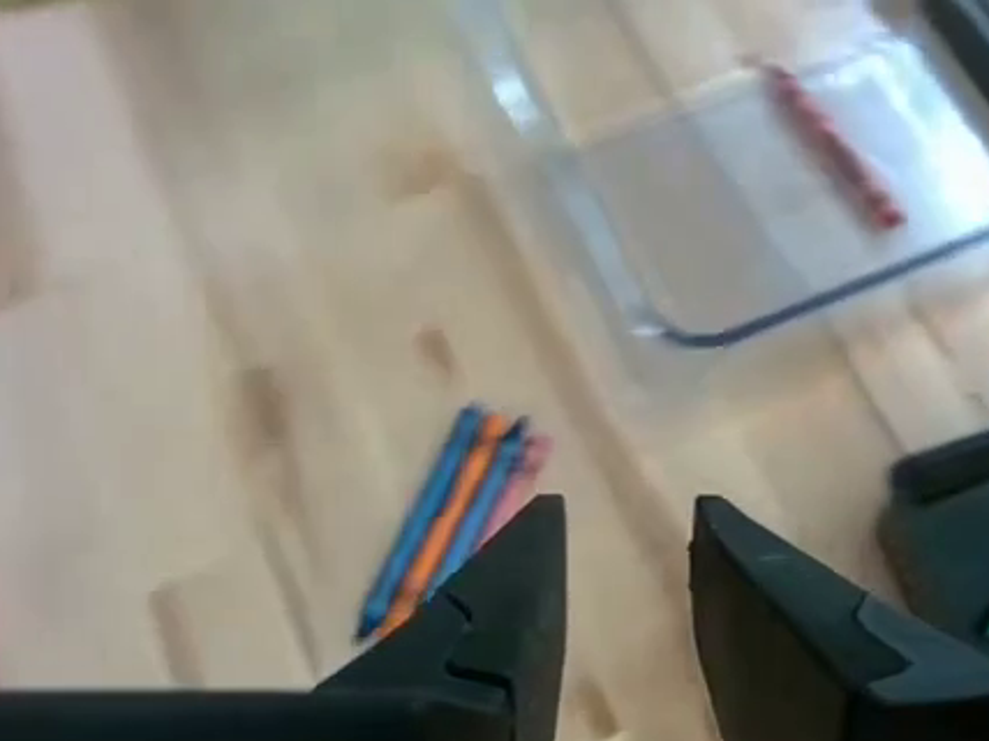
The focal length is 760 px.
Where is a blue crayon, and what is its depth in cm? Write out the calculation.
Pixel: (428, 504)
Endpoints: (358, 639), (478, 407)
Span in the image = √((478 - 358)² + (639 - 407)²) = 261 px
Actual span ≈ 9.1 cm
Depth = focal length × actual span / span in the image = 760 × 9.1 / 261 = 26.5 cm
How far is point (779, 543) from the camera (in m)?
0.090
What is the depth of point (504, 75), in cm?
33.5
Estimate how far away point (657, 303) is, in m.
0.303
